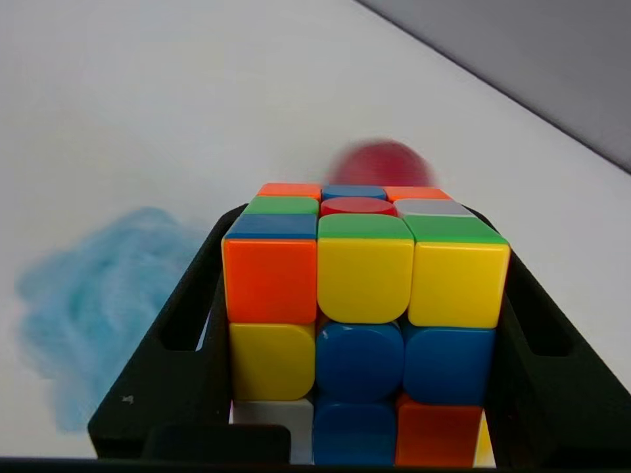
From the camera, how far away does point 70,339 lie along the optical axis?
1.101 ft

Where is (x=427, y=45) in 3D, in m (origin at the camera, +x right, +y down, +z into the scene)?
(0.105, -0.178, 0.397)

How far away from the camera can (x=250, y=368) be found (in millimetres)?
97

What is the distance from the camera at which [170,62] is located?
1.394 ft

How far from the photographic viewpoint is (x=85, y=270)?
1.165 feet

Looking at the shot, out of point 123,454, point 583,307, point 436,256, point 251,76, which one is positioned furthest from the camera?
point 251,76

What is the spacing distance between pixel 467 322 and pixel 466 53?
1.127ft

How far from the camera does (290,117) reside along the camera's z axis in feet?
1.27

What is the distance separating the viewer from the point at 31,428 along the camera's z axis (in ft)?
1.03

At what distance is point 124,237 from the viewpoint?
363 mm

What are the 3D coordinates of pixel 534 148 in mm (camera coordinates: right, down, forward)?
(179, -72, 348)

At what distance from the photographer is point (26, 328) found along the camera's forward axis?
13.49 inches

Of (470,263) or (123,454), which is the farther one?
(470,263)

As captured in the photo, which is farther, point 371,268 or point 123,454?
point 371,268

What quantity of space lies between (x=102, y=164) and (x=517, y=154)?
367 millimetres

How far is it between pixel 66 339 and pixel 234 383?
0.30 m

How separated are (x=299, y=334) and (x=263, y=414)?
0.079 feet

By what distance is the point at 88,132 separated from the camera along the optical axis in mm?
407

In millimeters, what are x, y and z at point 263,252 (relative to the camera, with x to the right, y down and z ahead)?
(-11, 3, 88)

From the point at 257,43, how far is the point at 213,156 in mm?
131

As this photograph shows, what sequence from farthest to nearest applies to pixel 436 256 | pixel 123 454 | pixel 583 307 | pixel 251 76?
pixel 251 76 → pixel 583 307 → pixel 436 256 → pixel 123 454

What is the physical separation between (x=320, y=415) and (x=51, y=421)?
12.19 inches

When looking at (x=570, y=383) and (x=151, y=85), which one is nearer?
(x=570, y=383)
